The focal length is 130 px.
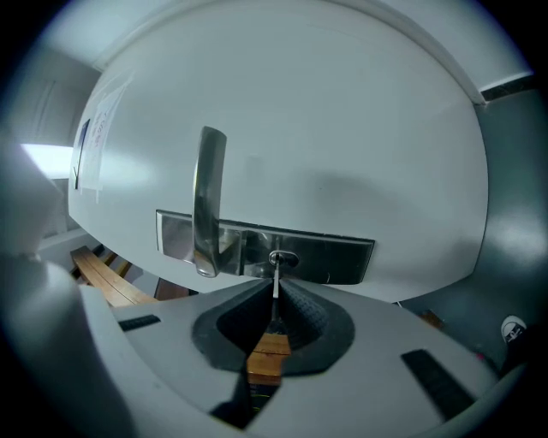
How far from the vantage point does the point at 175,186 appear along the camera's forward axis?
0.159 m

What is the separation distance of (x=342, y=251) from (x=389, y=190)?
11.2 centimetres

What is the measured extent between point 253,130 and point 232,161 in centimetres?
4.8

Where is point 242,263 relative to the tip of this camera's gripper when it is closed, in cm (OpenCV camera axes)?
(-3.6, 0.7, 5.6)

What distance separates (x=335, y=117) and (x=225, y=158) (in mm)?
153

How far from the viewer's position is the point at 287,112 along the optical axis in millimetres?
139

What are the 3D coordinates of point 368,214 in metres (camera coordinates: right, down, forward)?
(0.127, -0.004, 0.154)

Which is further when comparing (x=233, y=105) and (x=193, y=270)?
(x=193, y=270)

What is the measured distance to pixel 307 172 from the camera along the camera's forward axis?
0.150 m

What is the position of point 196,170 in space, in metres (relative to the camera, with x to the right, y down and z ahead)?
(-0.062, -0.037, 0.090)

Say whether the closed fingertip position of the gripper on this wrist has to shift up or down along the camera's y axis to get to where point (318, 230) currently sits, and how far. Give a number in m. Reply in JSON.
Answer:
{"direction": "up", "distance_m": 0.036}

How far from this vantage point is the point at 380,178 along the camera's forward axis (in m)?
0.146

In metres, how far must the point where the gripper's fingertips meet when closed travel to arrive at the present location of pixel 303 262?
0.070

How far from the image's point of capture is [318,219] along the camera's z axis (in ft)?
0.517

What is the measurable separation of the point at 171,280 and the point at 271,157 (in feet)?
0.858

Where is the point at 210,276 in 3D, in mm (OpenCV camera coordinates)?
(-62, 57, 110)

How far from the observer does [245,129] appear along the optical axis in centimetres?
14.4

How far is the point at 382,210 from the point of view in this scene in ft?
0.500

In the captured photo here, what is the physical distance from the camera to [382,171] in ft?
0.473

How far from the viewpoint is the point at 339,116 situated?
0.136 metres

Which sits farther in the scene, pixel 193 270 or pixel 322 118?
pixel 193 270

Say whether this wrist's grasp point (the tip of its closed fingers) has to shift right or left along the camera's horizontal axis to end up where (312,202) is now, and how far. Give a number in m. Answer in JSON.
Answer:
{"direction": "right", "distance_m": 0.052}

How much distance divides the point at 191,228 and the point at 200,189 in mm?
95

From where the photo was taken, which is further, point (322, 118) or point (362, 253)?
point (362, 253)

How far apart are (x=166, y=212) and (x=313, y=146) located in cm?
22.8
